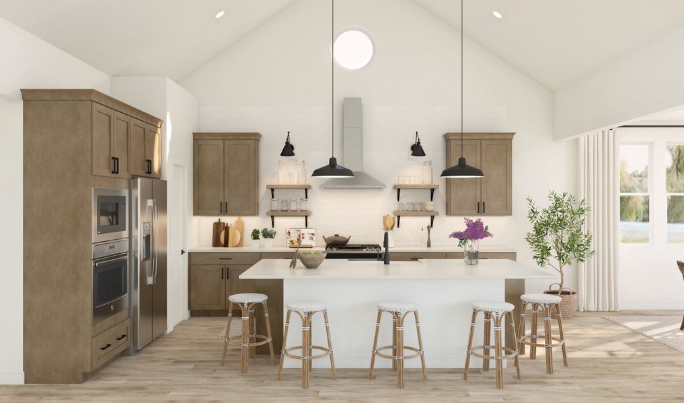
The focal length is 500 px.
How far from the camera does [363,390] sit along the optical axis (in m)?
4.12

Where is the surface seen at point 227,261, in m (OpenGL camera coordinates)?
(-1.55, -0.81, -6.78)

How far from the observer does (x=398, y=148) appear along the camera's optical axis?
739cm

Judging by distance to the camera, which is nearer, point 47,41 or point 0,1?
point 0,1

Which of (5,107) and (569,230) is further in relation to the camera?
(569,230)

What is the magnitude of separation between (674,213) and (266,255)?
600cm

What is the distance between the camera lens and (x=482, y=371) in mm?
4570

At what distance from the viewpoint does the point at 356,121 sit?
7203mm

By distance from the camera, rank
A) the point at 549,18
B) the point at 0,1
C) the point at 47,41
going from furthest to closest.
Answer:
the point at 549,18
the point at 47,41
the point at 0,1

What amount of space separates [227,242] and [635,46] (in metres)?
5.52

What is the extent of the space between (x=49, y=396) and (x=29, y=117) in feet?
7.50

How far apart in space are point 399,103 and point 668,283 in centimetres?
472

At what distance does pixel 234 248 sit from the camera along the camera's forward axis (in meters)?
6.86

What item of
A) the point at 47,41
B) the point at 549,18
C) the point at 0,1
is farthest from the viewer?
the point at 549,18

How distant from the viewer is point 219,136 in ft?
23.0

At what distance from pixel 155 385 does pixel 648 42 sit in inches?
222

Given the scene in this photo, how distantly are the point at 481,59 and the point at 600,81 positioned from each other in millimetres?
1895

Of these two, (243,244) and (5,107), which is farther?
(243,244)

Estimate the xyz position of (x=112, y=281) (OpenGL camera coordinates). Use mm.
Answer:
(-2111, -740, -4617)

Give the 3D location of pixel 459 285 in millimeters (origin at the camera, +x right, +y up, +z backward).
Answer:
(1097, -785, -4703)

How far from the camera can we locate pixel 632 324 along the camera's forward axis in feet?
20.8

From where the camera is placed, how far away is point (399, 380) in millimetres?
4180

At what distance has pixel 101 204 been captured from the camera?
4.39 meters
